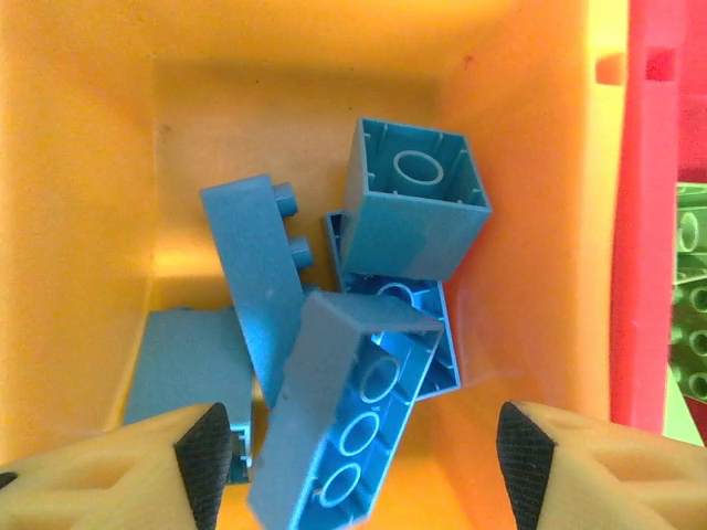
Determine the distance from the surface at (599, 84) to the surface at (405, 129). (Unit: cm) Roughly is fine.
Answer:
5 centimeters
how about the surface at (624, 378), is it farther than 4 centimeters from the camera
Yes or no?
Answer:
yes
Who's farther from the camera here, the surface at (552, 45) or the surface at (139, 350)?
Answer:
the surface at (139, 350)
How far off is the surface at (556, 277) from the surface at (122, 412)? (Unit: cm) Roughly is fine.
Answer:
11 centimeters
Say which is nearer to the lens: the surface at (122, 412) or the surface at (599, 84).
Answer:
the surface at (599, 84)
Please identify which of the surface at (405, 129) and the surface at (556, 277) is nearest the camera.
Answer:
the surface at (556, 277)
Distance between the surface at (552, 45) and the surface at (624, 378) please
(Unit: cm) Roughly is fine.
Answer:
7 centimeters
